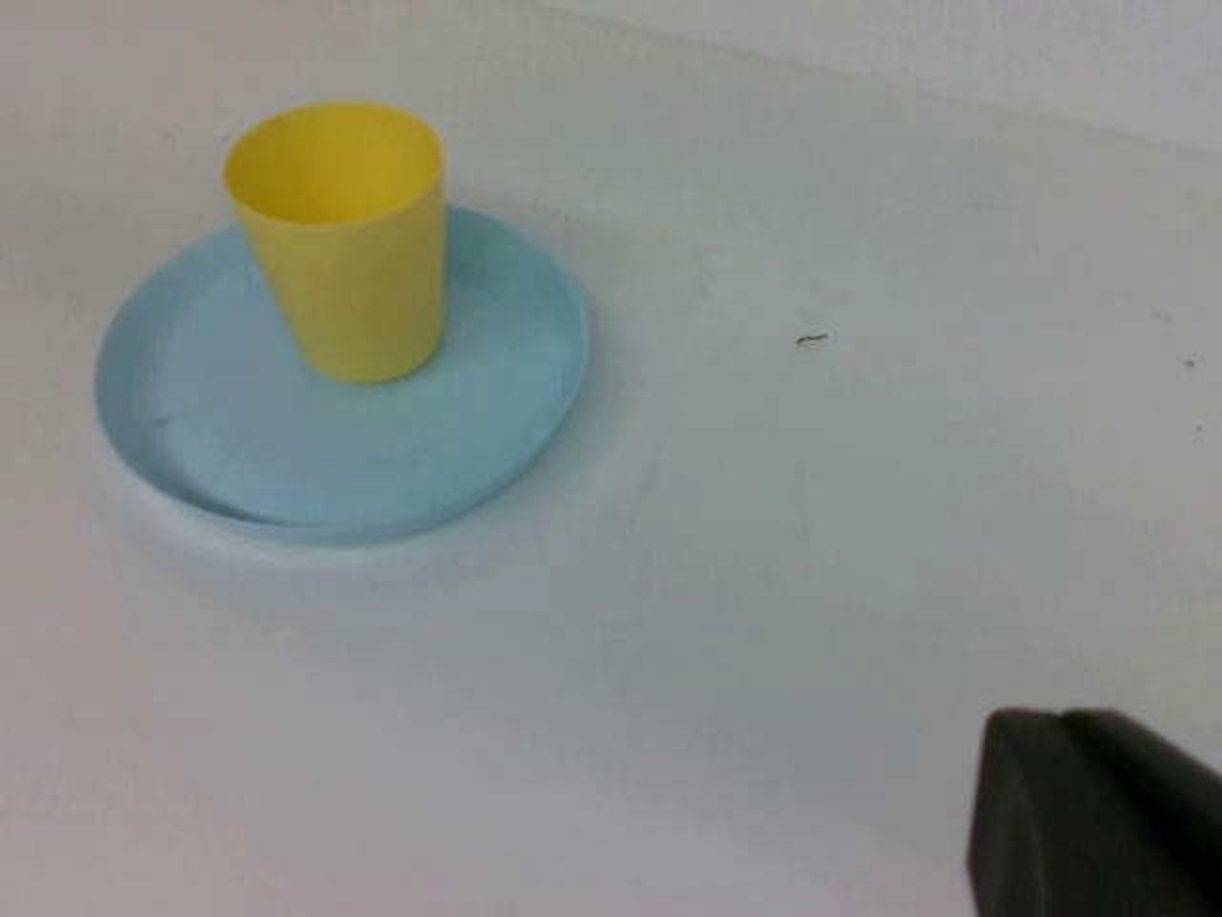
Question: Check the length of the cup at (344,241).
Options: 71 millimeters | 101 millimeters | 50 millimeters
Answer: 101 millimeters

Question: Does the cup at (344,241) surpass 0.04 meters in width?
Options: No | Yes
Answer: Yes

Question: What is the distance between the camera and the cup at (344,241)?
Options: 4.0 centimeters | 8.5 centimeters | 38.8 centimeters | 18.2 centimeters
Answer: 38.8 centimeters

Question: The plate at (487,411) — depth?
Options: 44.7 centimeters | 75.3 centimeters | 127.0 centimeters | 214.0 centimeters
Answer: 44.7 centimeters

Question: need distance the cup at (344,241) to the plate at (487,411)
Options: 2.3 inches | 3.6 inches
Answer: 3.6 inches

